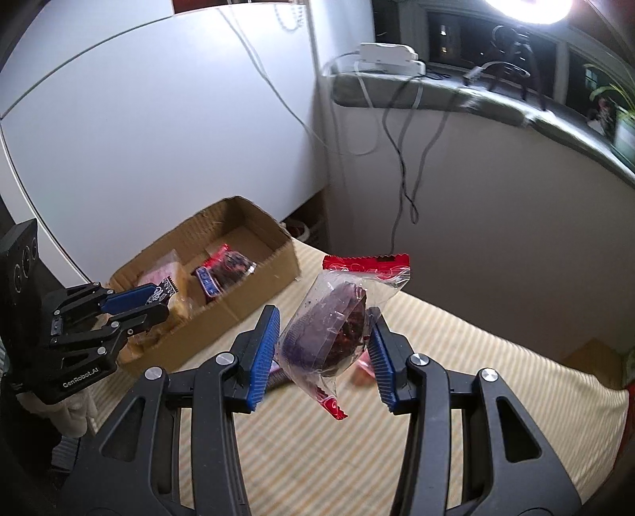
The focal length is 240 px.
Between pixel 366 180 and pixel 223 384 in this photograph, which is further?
pixel 366 180

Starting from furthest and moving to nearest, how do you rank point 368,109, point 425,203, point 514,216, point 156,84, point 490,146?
point 425,203 > point 368,109 > point 514,216 > point 490,146 > point 156,84

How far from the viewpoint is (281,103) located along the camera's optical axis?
0.447m

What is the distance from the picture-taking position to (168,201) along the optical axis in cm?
35.7

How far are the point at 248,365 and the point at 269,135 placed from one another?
490mm

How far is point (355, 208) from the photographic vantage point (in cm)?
68.1

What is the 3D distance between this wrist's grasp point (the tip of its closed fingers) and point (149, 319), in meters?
0.134

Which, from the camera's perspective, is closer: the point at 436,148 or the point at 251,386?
the point at 251,386

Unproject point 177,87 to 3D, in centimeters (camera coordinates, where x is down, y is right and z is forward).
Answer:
(-25.6, -22.2, 27.1)

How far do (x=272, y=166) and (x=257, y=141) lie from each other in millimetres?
74

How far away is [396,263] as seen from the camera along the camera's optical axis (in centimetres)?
11.9

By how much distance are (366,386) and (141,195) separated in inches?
16.13

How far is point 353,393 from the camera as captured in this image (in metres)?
0.203

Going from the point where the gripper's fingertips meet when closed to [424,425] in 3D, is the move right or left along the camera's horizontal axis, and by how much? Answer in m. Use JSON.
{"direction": "right", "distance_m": 0.026}

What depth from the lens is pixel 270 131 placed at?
1.527ft

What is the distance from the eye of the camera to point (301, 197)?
63.9 cm

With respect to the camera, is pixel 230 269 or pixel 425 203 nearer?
pixel 230 269

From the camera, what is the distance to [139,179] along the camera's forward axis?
0.971 ft

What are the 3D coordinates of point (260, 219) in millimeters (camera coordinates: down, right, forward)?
(-43, -81, 334)

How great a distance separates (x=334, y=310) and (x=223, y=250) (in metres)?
0.255

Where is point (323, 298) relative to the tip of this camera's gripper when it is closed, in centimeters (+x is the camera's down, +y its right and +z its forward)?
(-1.6, 0.1, -2.4)

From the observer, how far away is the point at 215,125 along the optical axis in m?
0.364

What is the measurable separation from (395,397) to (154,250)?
0.367 m

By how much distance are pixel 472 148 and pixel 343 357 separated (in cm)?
45.5

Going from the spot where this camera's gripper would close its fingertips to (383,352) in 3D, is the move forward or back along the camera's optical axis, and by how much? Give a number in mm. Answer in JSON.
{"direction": "back", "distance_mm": 47}

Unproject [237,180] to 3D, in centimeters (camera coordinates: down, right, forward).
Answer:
(-14.2, -16.4, 45.9)

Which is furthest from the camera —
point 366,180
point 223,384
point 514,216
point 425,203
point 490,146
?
point 366,180
